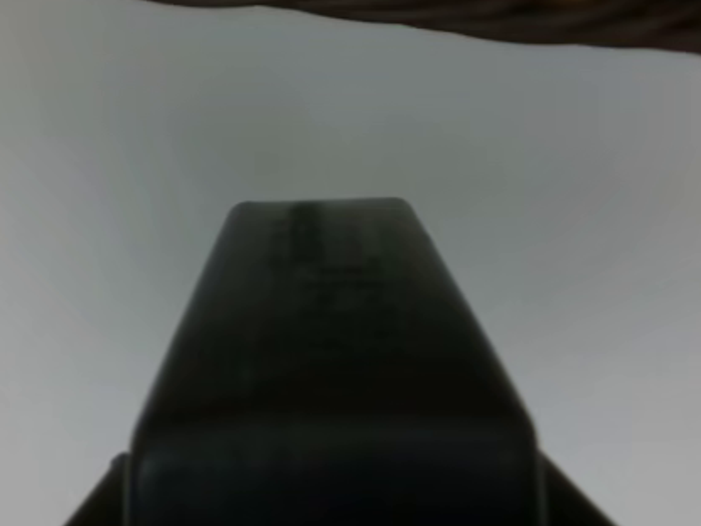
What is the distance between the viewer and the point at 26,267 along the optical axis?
220 mm

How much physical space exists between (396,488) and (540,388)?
0.165 meters

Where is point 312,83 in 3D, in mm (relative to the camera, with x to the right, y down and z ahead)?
(-8, -39, 219)

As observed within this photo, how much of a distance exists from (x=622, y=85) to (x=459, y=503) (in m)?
0.166

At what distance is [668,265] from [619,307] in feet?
0.048

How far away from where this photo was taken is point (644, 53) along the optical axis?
226 millimetres

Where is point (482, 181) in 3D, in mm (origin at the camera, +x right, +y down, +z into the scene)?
(29, -18, 227)

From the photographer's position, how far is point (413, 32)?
219 mm

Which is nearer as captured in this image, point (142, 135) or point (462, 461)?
point (462, 461)

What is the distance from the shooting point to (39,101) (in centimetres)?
21.4

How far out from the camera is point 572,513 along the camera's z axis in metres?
0.101

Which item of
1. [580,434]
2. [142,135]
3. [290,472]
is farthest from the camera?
[580,434]

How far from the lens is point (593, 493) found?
0.799 feet

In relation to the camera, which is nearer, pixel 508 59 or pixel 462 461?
pixel 462 461

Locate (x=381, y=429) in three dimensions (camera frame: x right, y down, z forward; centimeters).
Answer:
(0.2, 1.3, 7.8)

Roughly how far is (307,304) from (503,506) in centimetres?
3.2

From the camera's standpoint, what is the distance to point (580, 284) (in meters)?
0.234

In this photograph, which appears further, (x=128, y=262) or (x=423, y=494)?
(x=128, y=262)

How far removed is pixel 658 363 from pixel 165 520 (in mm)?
183

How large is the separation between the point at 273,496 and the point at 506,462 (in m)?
0.019

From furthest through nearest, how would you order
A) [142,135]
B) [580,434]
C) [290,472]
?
[580,434], [142,135], [290,472]

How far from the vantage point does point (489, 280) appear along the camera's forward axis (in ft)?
0.759

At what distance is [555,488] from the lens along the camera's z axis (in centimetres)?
10.8
